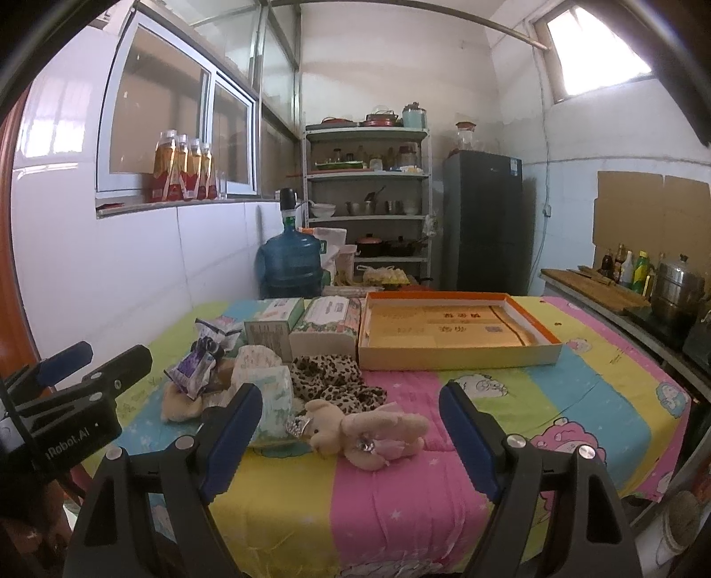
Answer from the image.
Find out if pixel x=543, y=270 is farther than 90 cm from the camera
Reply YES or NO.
YES
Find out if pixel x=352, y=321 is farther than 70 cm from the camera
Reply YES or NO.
NO
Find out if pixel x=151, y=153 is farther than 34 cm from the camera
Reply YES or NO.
YES
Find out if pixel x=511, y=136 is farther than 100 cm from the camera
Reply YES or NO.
YES
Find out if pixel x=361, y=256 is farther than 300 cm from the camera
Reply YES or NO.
NO
